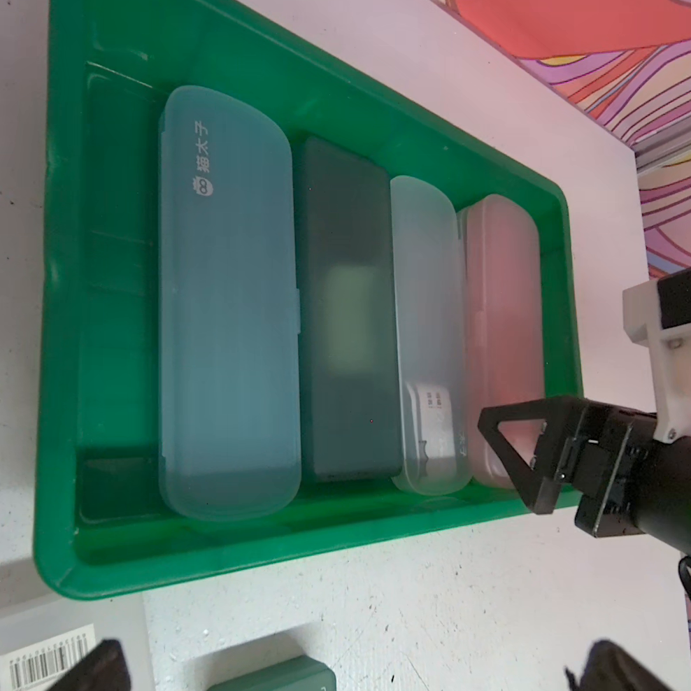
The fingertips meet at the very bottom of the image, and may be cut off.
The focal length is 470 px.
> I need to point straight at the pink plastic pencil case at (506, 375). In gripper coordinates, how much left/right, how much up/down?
To center the pink plastic pencil case at (506, 375) on the tool axis, the gripper moves 11.7 cm right and 5.5 cm down.
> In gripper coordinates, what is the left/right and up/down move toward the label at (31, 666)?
To center the label at (31, 666) on the tool axis, the gripper moves 12.2 cm left and 7.7 cm down.
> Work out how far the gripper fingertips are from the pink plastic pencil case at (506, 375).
The distance separating the pink plastic pencil case at (506, 375) from the fingertips is 29.2 cm.
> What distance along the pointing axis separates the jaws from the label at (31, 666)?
Along the gripper's pointing direction, the label at (31, 666) lies ahead of the fingertips by 5.5 cm.
